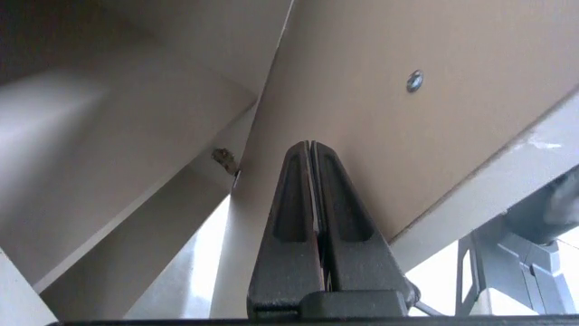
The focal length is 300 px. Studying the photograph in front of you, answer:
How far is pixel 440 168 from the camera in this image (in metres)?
0.099

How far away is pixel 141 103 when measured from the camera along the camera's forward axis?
394mm

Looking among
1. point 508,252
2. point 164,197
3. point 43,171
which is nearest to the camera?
point 43,171

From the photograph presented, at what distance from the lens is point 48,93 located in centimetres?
34.5

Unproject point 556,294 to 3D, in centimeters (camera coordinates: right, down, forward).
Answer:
(34.0, 16.2, 36.9)

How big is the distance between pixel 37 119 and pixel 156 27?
0.803 feet

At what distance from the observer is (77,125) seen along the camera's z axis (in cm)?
33.5

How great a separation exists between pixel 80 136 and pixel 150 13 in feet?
0.831

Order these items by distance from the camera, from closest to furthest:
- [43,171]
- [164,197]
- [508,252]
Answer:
[43,171], [508,252], [164,197]

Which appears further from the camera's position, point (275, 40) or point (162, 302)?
point (162, 302)

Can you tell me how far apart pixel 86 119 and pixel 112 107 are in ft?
0.121

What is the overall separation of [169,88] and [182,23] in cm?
11.5

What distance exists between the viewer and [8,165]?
0.911ft

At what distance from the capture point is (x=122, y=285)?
49.4 cm

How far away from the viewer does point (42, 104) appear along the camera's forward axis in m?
0.334

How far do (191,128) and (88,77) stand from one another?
0.484 feet

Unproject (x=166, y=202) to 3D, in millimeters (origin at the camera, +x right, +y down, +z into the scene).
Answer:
(-256, 74, 614)

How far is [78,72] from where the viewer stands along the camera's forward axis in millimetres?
384

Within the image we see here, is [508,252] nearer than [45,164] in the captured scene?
No

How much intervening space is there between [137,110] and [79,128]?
0.073m

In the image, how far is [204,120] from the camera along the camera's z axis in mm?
423

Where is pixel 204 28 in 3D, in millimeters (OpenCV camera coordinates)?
(-133, -216, 459)

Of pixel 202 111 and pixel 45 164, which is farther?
pixel 202 111
